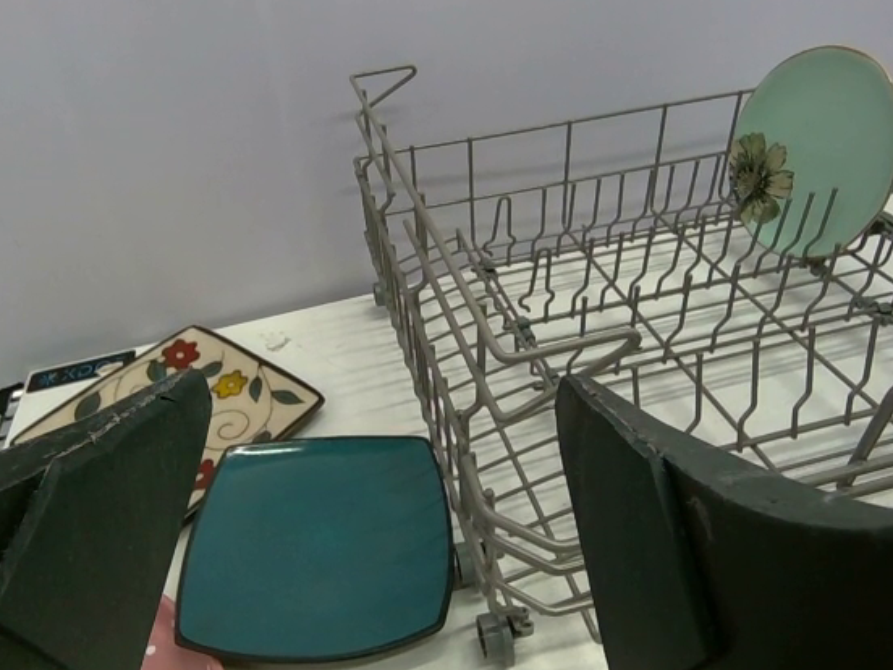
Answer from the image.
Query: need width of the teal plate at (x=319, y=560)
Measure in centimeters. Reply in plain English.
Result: The physical width of the teal plate at (x=319, y=560) comes out to 18.7 cm.
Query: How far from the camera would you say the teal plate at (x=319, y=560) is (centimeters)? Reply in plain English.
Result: The teal plate at (x=319, y=560) sits 44.0 cm from the camera.
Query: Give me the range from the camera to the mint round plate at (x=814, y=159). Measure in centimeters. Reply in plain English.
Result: The estimated depth of the mint round plate at (x=814, y=159) from the camera is 61.0 cm.
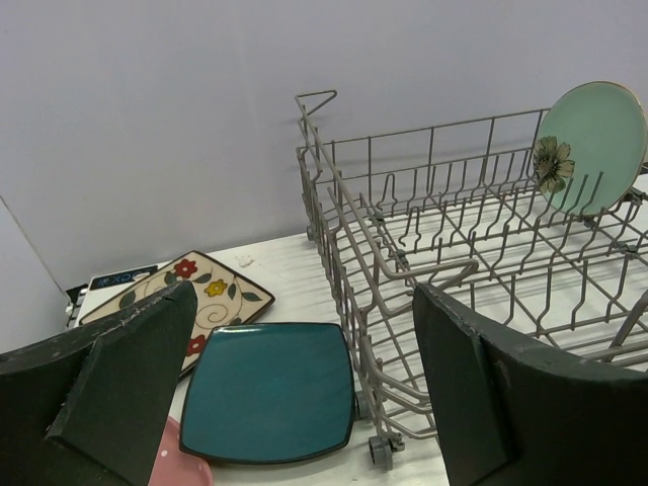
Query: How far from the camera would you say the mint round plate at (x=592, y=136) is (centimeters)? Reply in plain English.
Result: The mint round plate at (x=592, y=136) sits 59.2 cm from the camera.
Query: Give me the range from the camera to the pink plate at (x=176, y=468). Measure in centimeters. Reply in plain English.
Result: The estimated depth of the pink plate at (x=176, y=468) from the camera is 39.6 cm.
